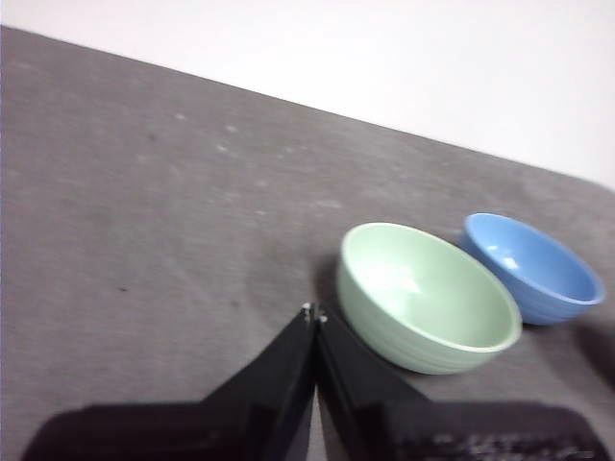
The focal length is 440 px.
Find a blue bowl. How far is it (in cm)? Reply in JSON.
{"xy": [534, 266], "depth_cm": 47.6}
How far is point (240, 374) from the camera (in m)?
0.090
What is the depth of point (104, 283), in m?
0.285
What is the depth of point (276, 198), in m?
0.463
